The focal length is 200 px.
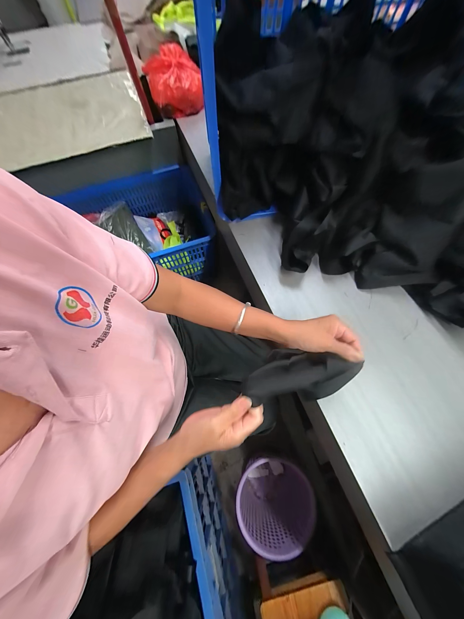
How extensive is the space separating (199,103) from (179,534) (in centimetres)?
132.5

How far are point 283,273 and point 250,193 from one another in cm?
22.1

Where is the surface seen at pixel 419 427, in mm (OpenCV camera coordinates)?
(367, 232, 397)

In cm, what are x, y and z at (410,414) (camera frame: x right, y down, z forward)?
(35.8, 21.1, 40.6)

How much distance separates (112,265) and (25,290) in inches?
3.61

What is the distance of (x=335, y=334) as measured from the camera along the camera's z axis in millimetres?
326

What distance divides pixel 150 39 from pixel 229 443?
1349 millimetres

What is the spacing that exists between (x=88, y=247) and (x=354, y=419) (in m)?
0.52

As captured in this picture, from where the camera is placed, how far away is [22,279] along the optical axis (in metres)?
0.16

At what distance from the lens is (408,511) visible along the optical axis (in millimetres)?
344

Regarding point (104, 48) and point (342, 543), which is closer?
point (342, 543)

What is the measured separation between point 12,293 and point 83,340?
7.2cm

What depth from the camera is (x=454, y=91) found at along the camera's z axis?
40.2cm

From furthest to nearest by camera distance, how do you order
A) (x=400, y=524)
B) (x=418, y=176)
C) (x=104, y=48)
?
(x=104, y=48) → (x=418, y=176) → (x=400, y=524)

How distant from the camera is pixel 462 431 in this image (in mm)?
387

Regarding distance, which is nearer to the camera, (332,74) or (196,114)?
(332,74)

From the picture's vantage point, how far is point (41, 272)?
0.18 m

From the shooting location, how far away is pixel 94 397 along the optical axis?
218 mm

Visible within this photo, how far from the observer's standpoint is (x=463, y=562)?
0.27 metres

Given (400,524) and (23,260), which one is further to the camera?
(400,524)

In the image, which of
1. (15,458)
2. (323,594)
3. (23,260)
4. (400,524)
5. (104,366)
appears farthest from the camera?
(323,594)

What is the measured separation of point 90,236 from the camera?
0.22 meters

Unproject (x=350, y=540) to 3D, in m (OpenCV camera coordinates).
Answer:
(0.371, 0.725, 0.635)
